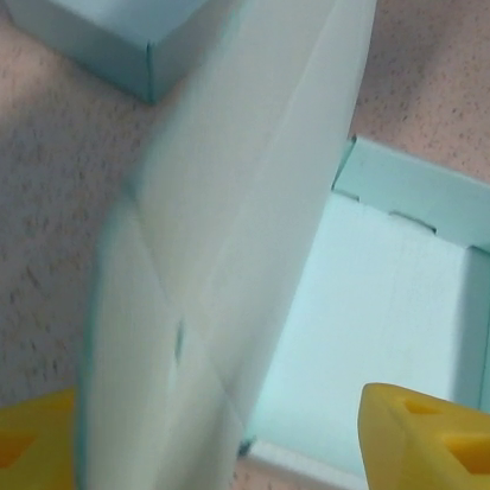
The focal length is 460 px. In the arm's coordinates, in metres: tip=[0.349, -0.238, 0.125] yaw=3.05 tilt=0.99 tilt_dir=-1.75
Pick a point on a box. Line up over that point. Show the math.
Box: pixel (135, 17)
Where the gripper would land: (206, 451)
Error right in the image ≈ -0.049 m
Error up in the image ≈ 0.205 m
Image right, in the arm's axes = (cos(yaw), sin(yaw)) = (cos(3.05), sin(3.05)) = (-0.996, 0.091)
Image up, in the arm's axes = (-sin(yaw), cos(yaw)) = (-0.091, -0.996)
Move = error right × image right + error up × image up = -0.049 × (-0.996, 0.091) + 0.205 × (-0.091, -0.996) = (0.030, -0.209) m
Target = tip + move = (0.349, -0.238) + (0.030, -0.209) = (0.379, -0.447) m
Distance to move = √(0.030² + (-0.209)²) = 0.211 m
Lined up already (within 0.02 m)? 0.211 ≥ 0.02, so no
